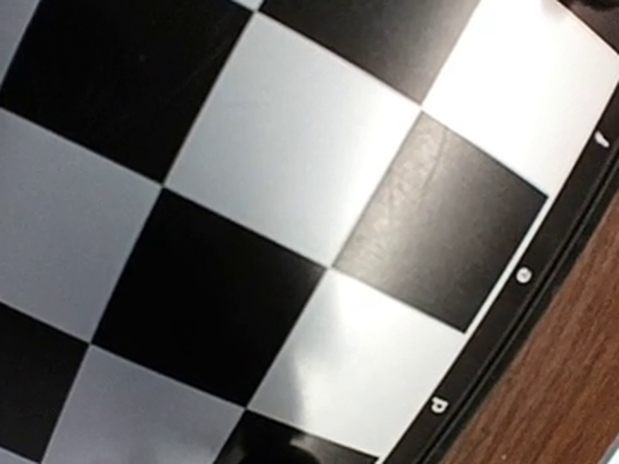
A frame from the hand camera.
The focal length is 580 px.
* **depth at pixel (x=62, y=461):** 10 cm
* **distance between pixel (x=19, y=192) and pixel (x=43, y=348):** 3 cm
* **pixel (x=592, y=139) z-depth:** 10 cm
* **measured depth of pixel (x=194, y=401):** 10 cm
* **range to pixel (x=532, y=367):** 13 cm
* **pixel (x=19, y=192) depth (from camera):** 9 cm
* **range to pixel (x=566, y=71):** 10 cm
